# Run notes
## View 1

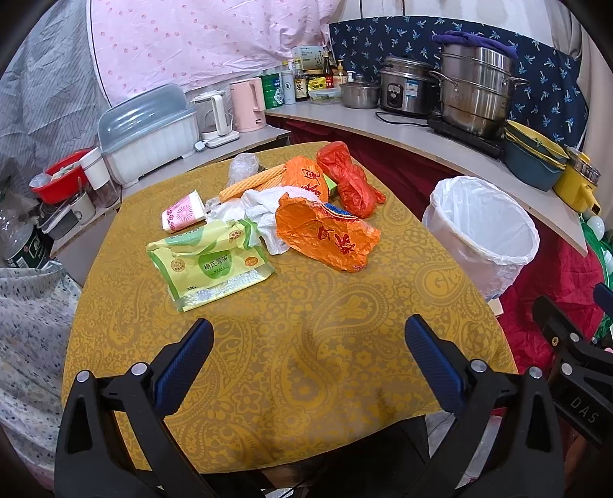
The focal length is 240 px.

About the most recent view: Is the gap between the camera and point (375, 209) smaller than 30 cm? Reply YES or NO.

NO

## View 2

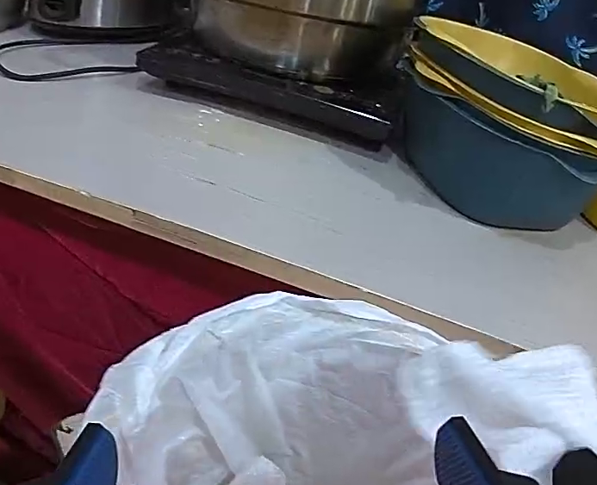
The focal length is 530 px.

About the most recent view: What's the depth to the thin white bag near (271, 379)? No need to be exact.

34 cm

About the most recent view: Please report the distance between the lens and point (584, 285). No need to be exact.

41 cm

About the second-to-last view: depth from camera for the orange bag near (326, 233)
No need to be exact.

30 cm

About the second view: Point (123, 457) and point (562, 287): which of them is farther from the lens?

point (562, 287)

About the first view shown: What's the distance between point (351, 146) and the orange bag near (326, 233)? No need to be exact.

65 cm

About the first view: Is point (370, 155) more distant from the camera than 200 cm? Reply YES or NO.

NO

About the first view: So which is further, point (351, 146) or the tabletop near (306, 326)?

point (351, 146)

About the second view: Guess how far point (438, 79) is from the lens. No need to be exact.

42 cm

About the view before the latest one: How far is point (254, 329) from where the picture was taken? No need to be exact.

26 cm

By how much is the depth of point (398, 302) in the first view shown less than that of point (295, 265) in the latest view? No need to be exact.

7 cm

